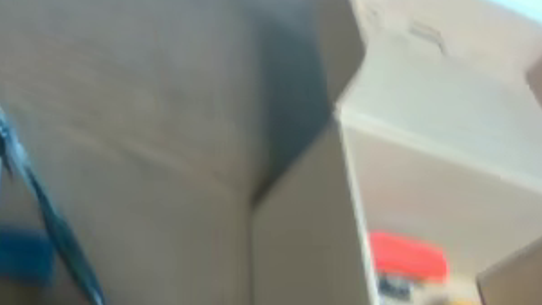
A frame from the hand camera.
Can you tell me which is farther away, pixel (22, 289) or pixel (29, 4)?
Pixel (29, 4)
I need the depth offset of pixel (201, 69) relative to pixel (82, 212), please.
Around 13.2 centimetres
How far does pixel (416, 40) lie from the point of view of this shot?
Around 42.7 centimetres
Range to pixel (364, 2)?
Around 42.8 centimetres
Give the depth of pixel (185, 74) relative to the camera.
Around 43.4 centimetres
